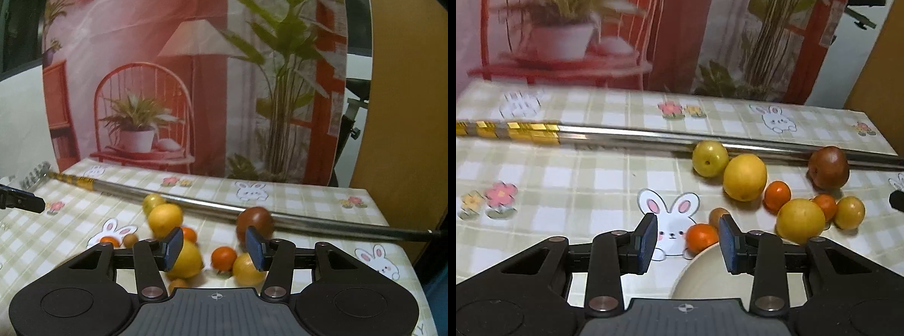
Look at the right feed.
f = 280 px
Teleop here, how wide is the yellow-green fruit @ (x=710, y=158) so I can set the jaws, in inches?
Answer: Somewhere near 1.9 inches.
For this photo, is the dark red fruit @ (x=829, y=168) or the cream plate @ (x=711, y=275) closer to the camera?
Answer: That's the cream plate.
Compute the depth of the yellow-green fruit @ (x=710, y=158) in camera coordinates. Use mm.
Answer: 348 millimetres.
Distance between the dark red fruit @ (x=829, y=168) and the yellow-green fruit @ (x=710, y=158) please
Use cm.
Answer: I get 17.4 centimetres.
